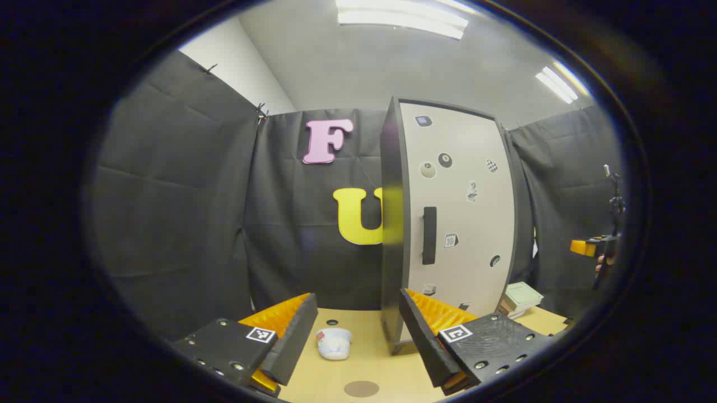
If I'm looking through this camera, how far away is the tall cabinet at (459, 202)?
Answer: Estimated at 39.8 cm.
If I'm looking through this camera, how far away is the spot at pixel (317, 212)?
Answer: Estimated at 87.0 cm.
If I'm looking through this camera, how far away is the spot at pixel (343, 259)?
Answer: Estimated at 83.1 cm.
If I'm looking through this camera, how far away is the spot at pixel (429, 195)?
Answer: Estimated at 39.7 cm.
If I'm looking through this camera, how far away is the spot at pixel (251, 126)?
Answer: Estimated at 89.8 cm.
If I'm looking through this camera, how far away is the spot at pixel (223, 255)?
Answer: Estimated at 60.1 cm.
